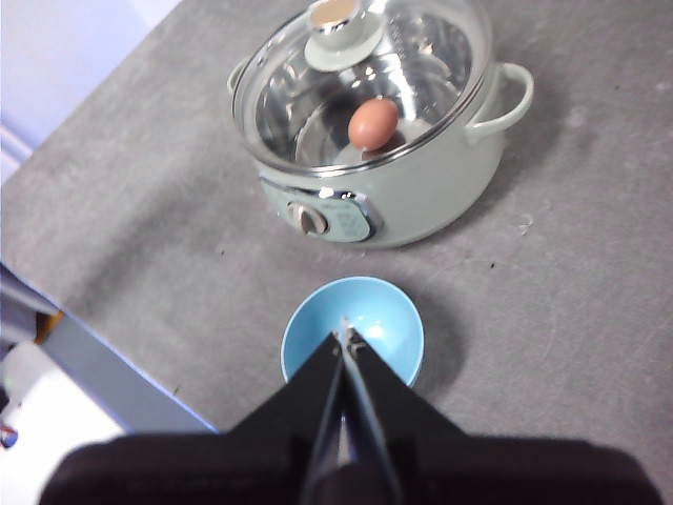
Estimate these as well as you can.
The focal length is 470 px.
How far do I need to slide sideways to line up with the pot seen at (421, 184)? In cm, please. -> right 6.3 cm
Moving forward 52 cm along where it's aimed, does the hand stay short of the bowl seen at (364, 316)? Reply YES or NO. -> NO
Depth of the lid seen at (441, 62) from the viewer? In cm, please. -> 47.8 cm
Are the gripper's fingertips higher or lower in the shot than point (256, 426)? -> higher
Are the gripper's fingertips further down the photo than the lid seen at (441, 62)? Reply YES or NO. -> YES
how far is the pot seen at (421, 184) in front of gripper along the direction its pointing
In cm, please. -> 26.4 cm
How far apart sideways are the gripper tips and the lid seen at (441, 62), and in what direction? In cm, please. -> right 9.8 cm
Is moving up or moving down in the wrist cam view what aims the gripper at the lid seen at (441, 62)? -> up
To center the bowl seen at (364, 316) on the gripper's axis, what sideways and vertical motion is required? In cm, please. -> right 1.9 cm / down 13.9 cm
